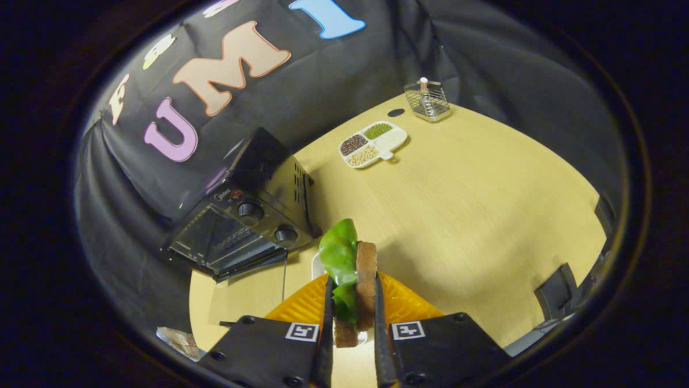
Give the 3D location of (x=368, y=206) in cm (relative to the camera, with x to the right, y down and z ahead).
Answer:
(4.2, 2.5, 33.0)

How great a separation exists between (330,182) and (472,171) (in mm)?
298

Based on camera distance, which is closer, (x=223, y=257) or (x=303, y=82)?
(x=223, y=257)

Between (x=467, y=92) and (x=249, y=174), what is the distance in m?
0.926

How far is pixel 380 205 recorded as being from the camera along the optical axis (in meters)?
0.320

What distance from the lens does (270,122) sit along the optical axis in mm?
630

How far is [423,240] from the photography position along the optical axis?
0.798 feet

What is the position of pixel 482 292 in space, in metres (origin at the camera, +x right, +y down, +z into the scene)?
(0.165, 0.135, 0.150)

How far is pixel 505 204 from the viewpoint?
201 mm

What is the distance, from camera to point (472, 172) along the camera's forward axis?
0.264 m

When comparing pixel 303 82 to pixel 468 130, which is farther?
pixel 303 82

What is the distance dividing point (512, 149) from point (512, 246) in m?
0.218

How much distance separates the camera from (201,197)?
0.220 meters

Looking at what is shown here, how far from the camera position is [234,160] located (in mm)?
239

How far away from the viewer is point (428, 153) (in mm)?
336

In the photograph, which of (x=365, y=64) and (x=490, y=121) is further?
(x=365, y=64)

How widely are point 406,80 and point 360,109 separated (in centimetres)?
24.1

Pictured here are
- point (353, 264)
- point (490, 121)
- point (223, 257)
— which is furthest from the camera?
point (223, 257)

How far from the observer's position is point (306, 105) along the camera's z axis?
610 millimetres

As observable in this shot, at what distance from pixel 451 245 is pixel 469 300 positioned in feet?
0.301

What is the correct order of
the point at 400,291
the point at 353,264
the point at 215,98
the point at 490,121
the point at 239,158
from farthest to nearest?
the point at 215,98
the point at 490,121
the point at 239,158
the point at 353,264
the point at 400,291

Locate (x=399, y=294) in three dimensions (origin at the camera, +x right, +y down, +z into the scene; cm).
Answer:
(3.3, 7.0, 9.6)

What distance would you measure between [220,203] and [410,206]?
28.6cm
